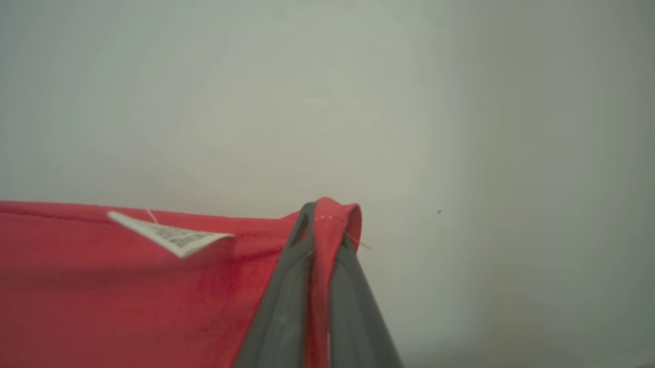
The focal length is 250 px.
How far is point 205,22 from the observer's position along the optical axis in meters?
0.302

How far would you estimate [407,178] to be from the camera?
0.361 m

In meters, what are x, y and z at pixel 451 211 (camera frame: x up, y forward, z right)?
(-0.012, 0.369, 0.182)

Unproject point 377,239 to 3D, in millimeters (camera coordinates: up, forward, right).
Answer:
(-56, 380, 75)

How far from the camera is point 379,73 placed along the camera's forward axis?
0.326m

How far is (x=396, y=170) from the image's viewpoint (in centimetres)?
35.9

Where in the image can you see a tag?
[169, 234]

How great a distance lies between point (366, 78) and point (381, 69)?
22mm

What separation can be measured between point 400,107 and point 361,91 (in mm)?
57

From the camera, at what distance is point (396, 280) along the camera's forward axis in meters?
0.396

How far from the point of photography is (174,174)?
1.205 feet

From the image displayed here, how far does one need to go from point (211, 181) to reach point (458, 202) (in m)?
0.364

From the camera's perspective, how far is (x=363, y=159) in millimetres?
356

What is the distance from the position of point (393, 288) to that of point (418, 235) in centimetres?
9.5

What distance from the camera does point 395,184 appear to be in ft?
1.190
